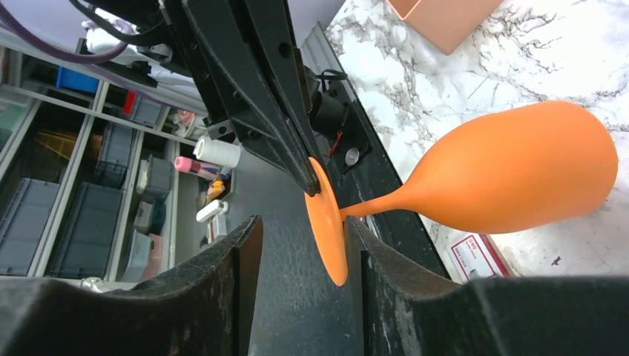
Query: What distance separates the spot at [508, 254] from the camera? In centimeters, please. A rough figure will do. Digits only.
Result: 29
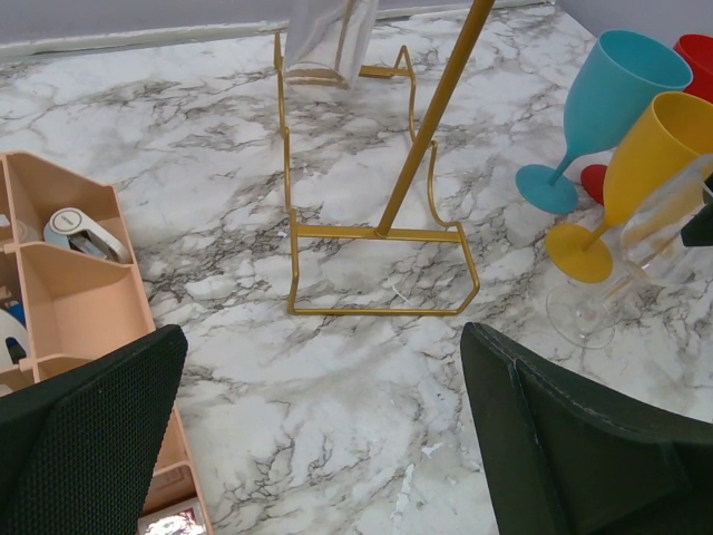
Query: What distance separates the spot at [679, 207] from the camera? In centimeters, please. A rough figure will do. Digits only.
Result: 32
